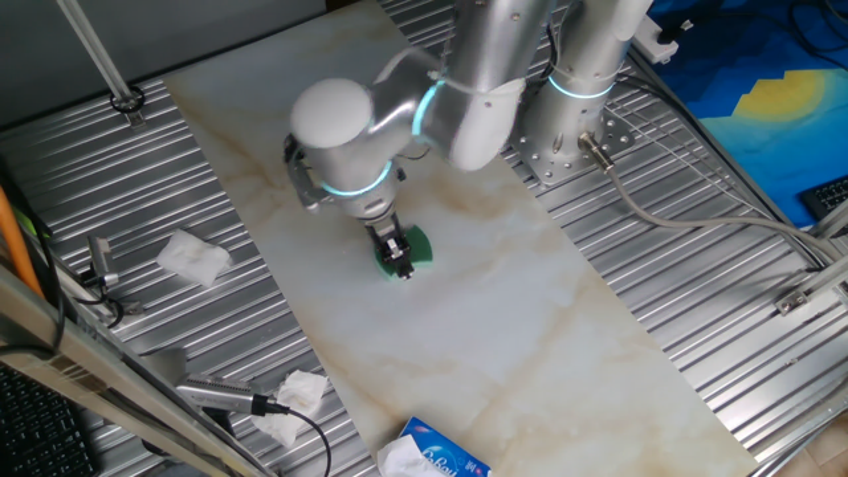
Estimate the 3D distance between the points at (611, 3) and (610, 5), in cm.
0.6
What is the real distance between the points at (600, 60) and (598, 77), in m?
0.041
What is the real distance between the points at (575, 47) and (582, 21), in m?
0.045
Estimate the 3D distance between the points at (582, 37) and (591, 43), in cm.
1.7
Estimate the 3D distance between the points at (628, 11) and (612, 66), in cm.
14.2
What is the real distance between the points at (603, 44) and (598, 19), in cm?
4.8
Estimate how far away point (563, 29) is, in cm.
101.4
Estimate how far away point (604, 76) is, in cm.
103.8
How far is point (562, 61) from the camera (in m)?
1.038
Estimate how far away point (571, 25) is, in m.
0.989
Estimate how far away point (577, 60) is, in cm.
101.3
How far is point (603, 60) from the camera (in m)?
1.000
